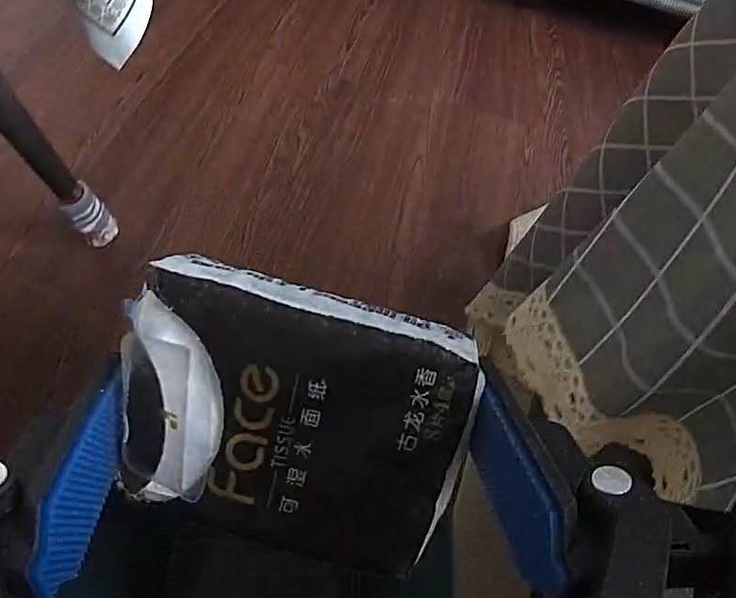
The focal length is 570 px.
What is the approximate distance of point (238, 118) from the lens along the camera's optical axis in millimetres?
798

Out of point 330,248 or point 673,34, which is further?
point 673,34

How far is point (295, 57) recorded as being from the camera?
2.893 feet

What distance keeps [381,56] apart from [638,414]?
81.1 cm

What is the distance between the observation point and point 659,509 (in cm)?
7.1

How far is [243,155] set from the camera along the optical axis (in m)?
0.760

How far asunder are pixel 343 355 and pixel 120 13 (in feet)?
1.336

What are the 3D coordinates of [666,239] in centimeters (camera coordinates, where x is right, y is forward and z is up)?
(12.6, 21.6, 2.1)

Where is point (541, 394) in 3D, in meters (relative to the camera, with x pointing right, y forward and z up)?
(0.092, 0.290, -0.052)

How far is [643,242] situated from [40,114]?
88.5 centimetres

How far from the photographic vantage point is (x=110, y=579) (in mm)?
357

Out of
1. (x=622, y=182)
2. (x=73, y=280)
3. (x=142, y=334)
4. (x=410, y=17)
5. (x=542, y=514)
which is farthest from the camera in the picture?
(x=410, y=17)

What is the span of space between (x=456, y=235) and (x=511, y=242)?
0.076 metres

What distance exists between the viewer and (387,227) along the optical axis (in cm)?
72.0

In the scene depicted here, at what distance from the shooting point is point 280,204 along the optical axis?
2.375ft

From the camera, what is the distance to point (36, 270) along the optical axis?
634 millimetres

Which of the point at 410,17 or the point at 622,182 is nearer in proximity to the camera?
the point at 622,182
